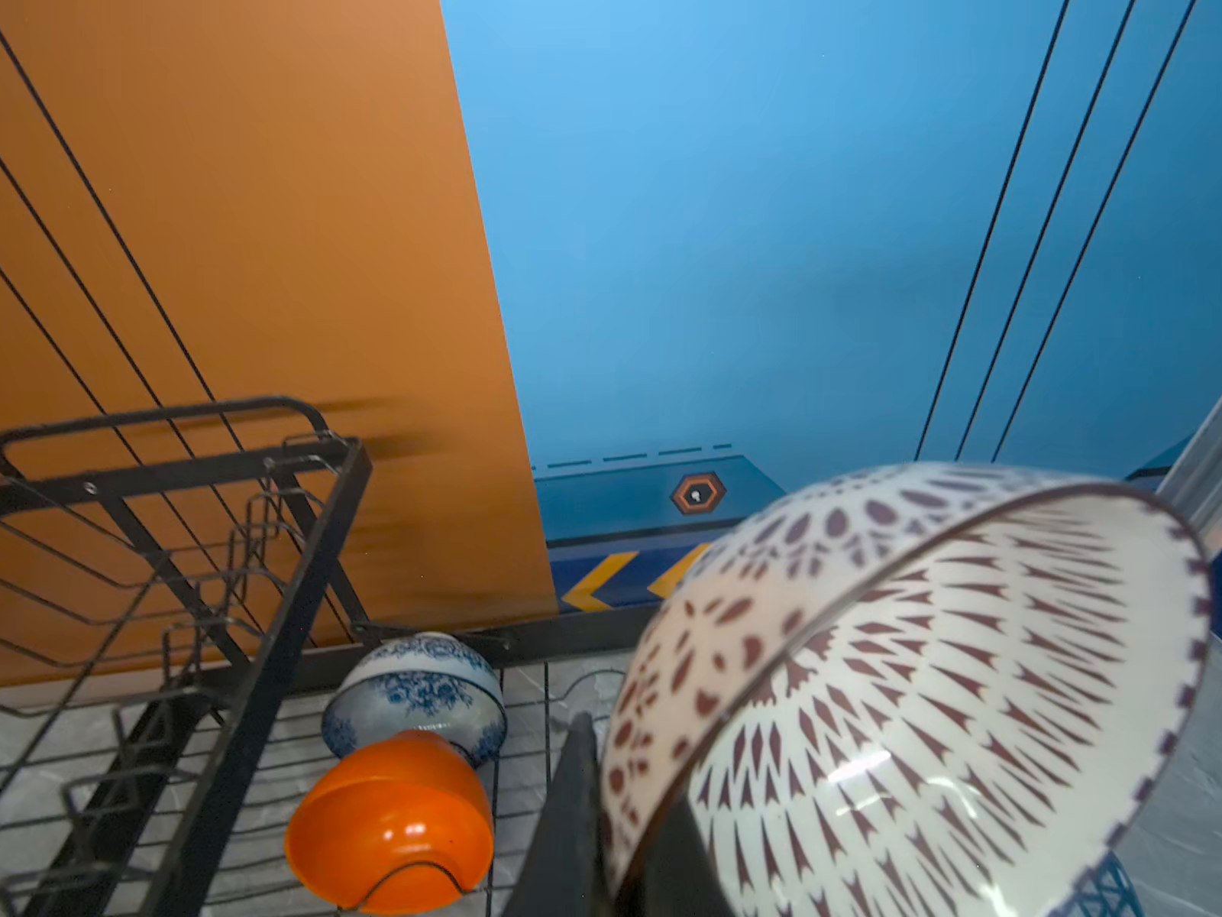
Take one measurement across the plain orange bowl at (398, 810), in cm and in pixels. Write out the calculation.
Physical size ≈ 11.3 cm
Edges: (292, 869), (486, 795)
Apparent size = sqrt((486 - 292)^2 + (869 - 795)^2) = 208 px
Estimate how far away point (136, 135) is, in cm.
26.4
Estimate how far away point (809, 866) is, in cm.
12.6
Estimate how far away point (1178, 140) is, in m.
0.312
